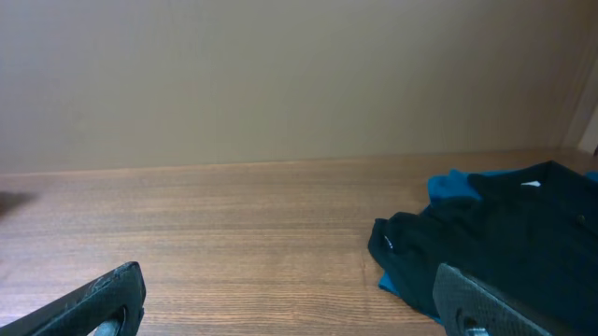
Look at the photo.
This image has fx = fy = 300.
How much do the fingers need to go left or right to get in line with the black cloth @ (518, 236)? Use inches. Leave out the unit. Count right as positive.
9.8
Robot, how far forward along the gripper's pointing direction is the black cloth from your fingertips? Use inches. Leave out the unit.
8.1
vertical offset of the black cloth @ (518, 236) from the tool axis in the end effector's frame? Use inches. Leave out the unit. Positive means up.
-5.5
